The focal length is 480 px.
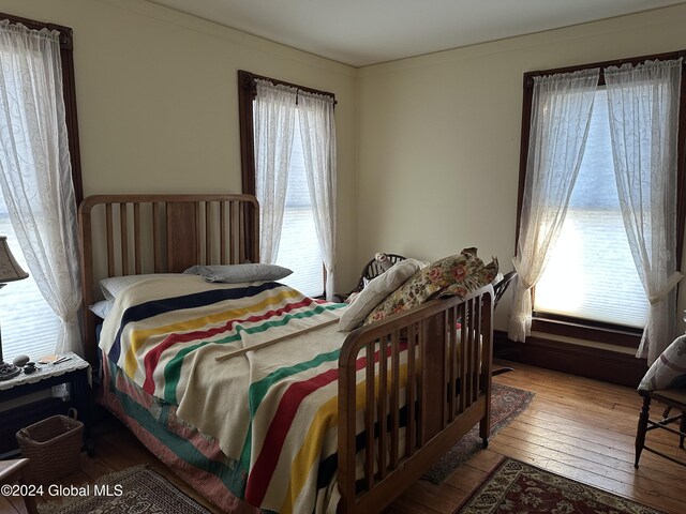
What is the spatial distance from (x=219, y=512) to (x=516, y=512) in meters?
1.30

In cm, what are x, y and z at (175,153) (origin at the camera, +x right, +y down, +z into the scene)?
(-113, -70, 323)

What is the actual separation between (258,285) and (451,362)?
1.46 meters

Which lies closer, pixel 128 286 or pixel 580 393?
pixel 128 286

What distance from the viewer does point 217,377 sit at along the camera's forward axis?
6.54 ft

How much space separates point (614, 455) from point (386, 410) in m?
1.55

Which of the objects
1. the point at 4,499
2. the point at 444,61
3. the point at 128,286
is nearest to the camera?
the point at 4,499

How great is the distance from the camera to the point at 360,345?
1634 millimetres

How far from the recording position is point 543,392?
3381 mm

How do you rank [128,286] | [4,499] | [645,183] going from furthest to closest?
[645,183], [128,286], [4,499]

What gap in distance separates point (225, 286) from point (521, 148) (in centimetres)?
249

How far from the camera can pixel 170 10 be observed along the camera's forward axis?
10.2 ft

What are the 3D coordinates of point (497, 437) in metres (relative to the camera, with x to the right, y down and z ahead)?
(0.89, 1.03, 2.74)

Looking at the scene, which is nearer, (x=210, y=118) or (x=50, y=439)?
(x=50, y=439)

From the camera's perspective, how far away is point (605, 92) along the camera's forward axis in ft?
11.0

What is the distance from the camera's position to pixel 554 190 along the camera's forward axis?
3.58 metres

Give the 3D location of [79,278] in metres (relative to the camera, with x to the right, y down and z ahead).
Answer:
(-1.51, 0.13, 2.74)

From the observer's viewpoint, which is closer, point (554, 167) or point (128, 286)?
point (128, 286)

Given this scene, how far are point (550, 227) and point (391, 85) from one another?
1962mm

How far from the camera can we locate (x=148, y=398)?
233 centimetres

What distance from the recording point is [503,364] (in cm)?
394

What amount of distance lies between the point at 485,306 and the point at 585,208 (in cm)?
157

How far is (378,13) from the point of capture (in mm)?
3227
